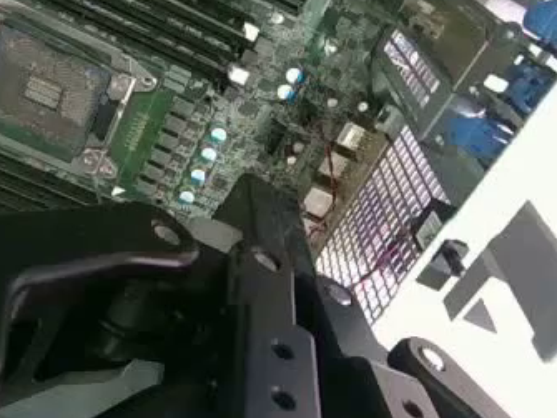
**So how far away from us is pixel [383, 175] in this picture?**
31.5 cm.

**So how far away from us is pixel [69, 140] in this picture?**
35.0 cm.

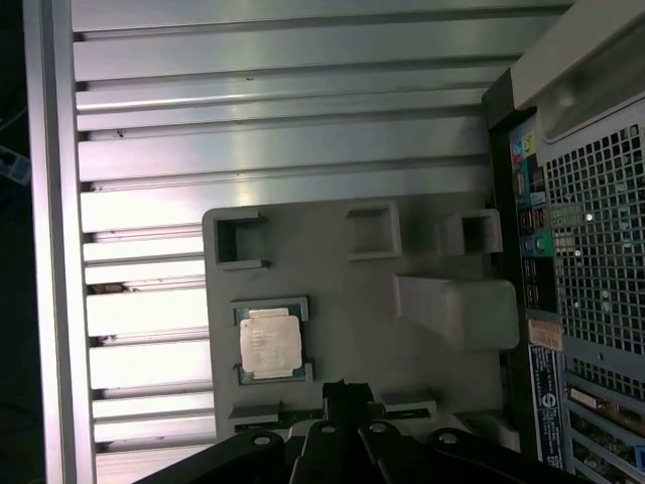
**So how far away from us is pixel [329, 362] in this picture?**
29.9 cm.

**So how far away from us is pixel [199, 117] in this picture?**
31.1 cm.

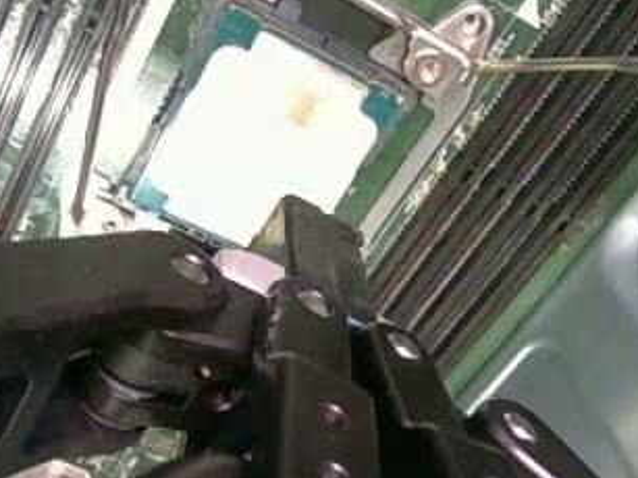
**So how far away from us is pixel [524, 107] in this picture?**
20.4 cm.

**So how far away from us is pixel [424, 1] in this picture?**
18.9 cm.

